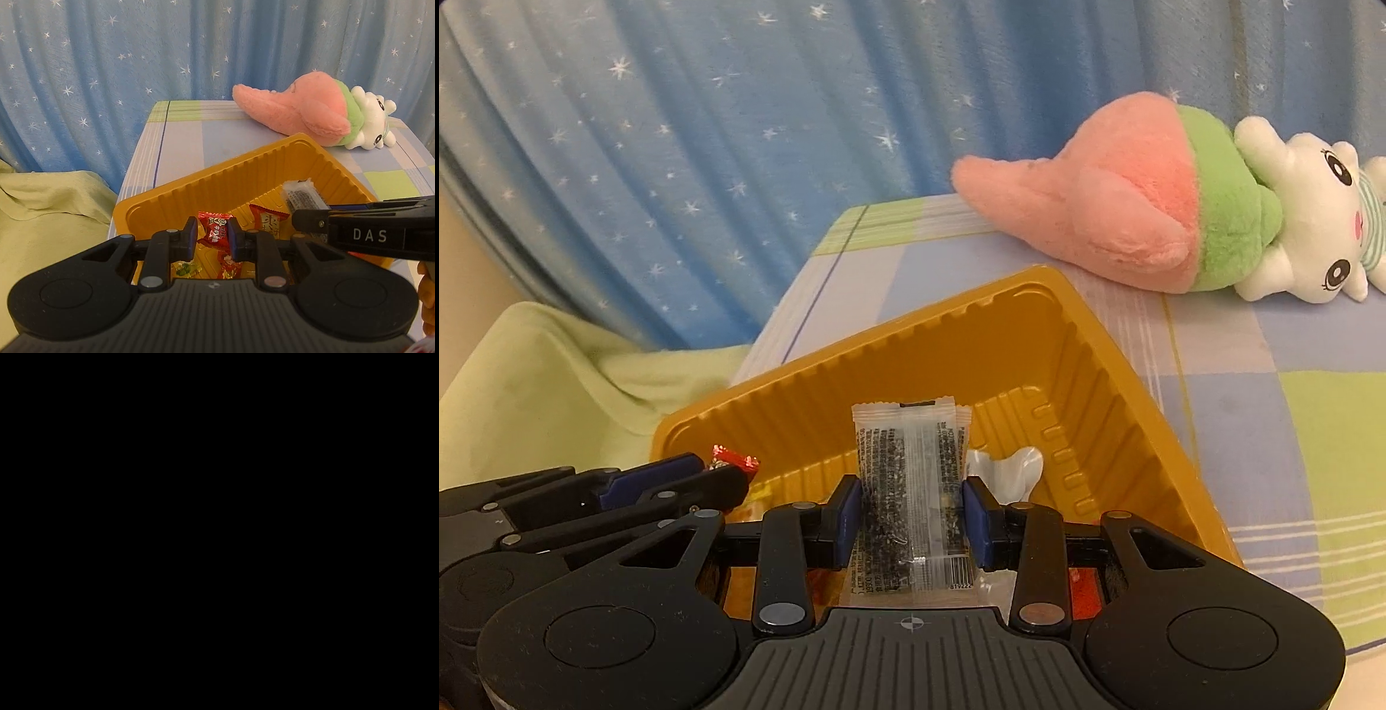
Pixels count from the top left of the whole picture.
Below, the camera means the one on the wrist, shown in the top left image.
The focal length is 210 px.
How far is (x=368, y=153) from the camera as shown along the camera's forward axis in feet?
1.226

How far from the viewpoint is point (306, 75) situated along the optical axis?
1.091 ft

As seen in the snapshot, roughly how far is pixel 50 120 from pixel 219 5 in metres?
0.665

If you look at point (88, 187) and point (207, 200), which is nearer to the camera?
point (207, 200)

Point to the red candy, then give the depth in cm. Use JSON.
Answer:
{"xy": [216, 232], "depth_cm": 15.5}

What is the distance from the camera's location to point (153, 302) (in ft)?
0.166

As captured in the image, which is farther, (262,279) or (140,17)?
(140,17)

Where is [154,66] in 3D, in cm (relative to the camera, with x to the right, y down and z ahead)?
(-15.6, -27.2, 45.8)

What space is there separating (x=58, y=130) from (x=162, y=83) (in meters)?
0.452

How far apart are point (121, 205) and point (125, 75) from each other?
42.4cm

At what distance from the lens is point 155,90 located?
1.676ft

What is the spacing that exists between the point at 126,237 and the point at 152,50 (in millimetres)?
484

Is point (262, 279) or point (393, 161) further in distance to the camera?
point (393, 161)

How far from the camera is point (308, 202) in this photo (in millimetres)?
180

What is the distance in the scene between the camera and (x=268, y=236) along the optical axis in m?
0.096

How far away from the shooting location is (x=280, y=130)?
37.7 centimetres

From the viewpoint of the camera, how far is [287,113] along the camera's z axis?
0.341 meters

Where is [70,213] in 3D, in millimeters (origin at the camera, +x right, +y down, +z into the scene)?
(-543, 144, 634)
